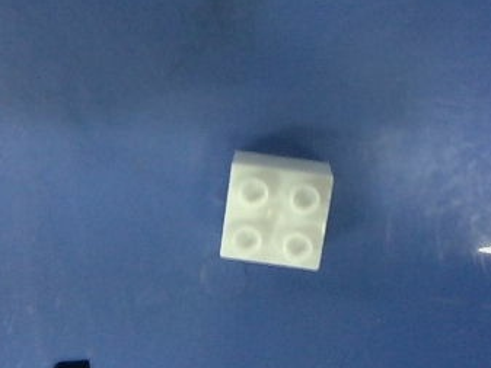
The z-distance from the camera to the block is 24.9 cm.
The true width of the block is 3.8 cm.
